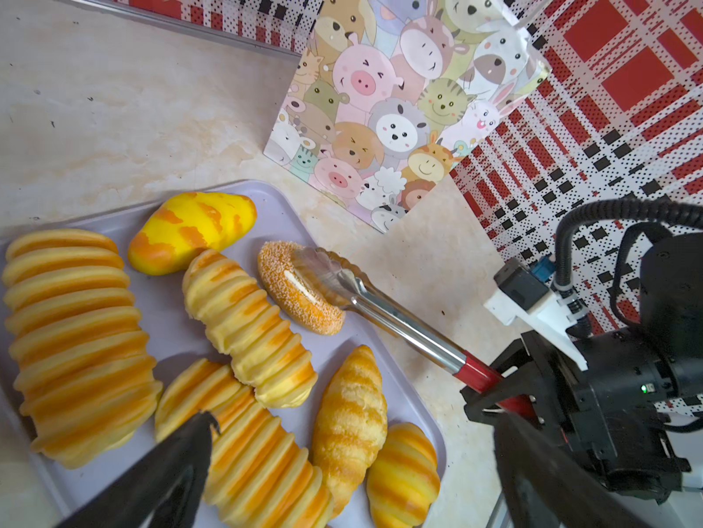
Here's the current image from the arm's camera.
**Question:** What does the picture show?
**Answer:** A robot arm holds red-handled metal tongs over a bun on a pale purple tray of bread-like items, with a bag printed with cartoon animals nearby.

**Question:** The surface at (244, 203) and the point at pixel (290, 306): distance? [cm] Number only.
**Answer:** 11.3

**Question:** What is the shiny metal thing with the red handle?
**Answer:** A pair of tongs

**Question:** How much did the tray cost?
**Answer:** The photo doesn't show what the tray cost.

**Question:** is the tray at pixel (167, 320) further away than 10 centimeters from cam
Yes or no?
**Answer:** Yes.

